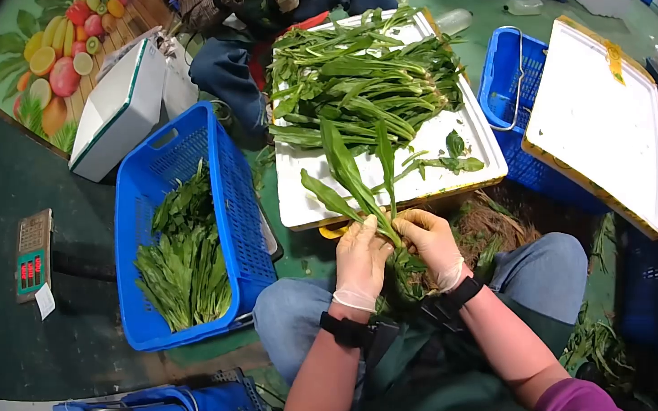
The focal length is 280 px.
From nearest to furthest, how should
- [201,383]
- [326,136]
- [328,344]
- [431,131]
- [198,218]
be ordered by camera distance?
[328,344], [326,136], [431,131], [198,218], [201,383]

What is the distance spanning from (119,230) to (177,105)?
2.108 feet

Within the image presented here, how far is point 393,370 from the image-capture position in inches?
16.15

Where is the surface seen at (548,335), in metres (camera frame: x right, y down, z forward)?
(0.347, 0.209, 0.303)

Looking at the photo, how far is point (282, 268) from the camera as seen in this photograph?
885mm

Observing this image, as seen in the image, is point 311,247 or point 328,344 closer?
point 328,344

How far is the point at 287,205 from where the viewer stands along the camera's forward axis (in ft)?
1.767

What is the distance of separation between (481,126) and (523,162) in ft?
0.827

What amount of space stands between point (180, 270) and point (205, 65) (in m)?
0.544

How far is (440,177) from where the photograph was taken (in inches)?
19.93

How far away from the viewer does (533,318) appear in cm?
32.0

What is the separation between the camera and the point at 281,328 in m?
0.375

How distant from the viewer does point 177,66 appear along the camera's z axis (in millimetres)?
1103

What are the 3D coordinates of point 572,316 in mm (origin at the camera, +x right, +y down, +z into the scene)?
(393, 180, 292)

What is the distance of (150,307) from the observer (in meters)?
0.632

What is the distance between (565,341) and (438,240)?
31.6cm

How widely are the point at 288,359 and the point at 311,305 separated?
9.4 cm

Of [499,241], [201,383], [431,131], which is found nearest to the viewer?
[431,131]

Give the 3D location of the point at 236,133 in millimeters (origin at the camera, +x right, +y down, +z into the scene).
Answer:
(-411, -316, 1148)

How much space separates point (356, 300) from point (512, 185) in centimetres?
69.6

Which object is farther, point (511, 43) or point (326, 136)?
point (511, 43)

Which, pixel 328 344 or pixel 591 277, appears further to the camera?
pixel 591 277

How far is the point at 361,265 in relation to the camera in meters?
0.362
